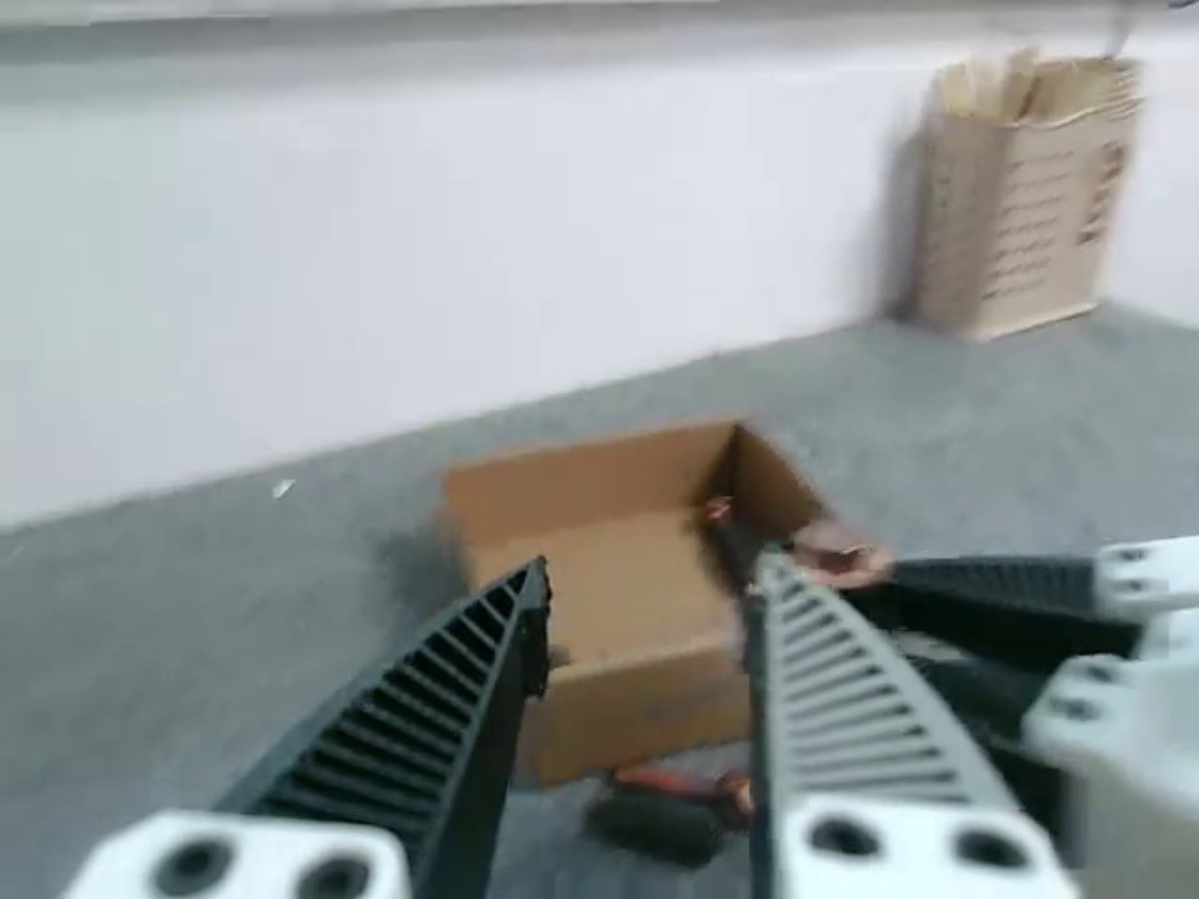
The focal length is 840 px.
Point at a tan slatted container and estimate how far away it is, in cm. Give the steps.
Pixel: (1020, 190)
Opposite edges: (972, 337), (1042, 54)
Span in the image = √((1042 − 972)² + (337 − 54)²) = 292 px
Actual span ≈ 20.3 cm
Depth = focal length × actual span ÷ span in the image = 840 × 20.3 ÷ 292 = 58.4 cm
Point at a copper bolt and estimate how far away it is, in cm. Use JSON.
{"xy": [660, 778], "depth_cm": 29.9}
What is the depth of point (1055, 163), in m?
0.574
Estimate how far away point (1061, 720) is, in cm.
13.2
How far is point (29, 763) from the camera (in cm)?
31.8
